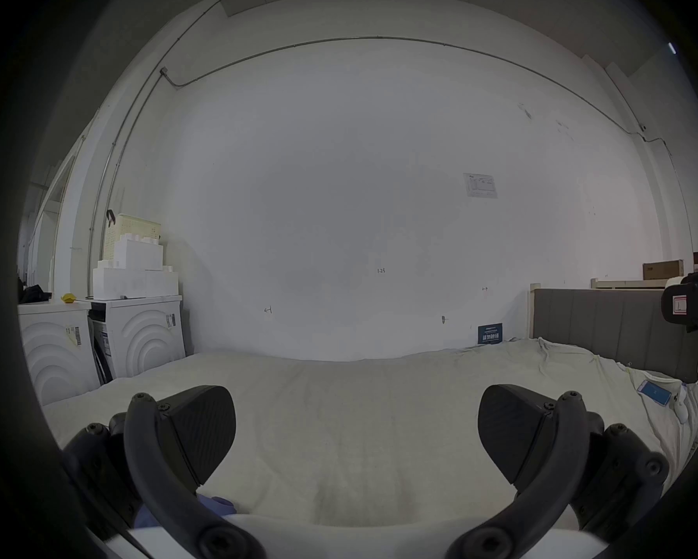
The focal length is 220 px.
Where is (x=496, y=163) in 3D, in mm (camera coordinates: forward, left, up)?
(1129, -979, 780)

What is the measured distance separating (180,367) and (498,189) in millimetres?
2051

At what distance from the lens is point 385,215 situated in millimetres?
1176

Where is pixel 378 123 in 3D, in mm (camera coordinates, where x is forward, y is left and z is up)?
(1191, -182, 1003)

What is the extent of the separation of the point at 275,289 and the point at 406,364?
800mm

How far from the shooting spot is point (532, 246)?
1097mm

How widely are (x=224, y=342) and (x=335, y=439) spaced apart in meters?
1.075

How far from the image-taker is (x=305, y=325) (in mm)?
1187

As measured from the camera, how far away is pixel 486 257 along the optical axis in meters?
1.128

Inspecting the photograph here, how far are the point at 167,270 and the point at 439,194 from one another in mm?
1752

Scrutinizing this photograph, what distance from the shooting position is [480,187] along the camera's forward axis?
113.9cm

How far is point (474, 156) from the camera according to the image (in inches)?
45.02

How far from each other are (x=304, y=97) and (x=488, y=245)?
1.612 metres

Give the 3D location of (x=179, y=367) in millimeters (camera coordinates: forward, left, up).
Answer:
(815, 821, -422)

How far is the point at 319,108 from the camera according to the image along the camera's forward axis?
4.007 ft

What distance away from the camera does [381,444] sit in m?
0.428

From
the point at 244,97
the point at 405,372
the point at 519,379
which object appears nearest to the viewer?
the point at 519,379

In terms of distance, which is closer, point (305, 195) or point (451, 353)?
point (451, 353)

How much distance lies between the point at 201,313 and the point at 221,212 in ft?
2.219

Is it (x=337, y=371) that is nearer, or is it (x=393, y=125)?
(x=337, y=371)

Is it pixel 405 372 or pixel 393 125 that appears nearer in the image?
pixel 405 372

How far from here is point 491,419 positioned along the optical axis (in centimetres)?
6.6

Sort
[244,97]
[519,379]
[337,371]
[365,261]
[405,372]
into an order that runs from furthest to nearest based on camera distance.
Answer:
[244,97], [365,261], [337,371], [405,372], [519,379]
